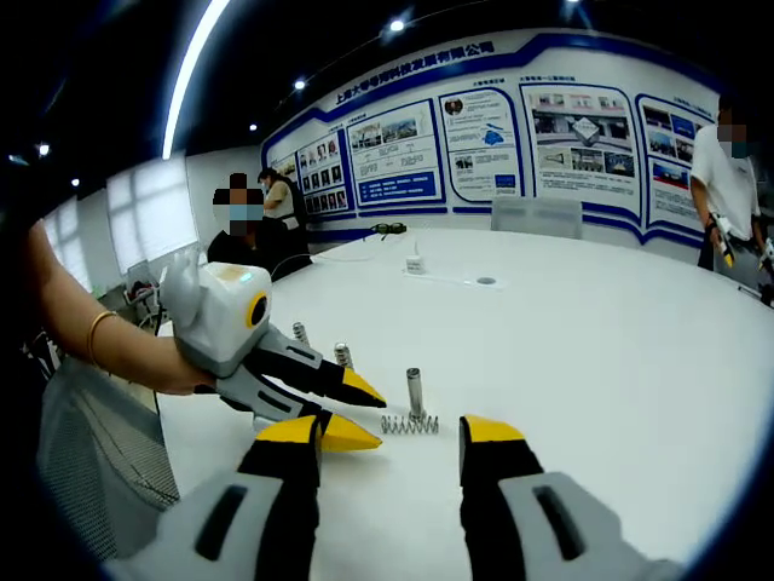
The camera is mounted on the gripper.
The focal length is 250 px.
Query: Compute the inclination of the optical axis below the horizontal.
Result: 22°
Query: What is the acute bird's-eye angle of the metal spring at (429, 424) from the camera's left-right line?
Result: 9°
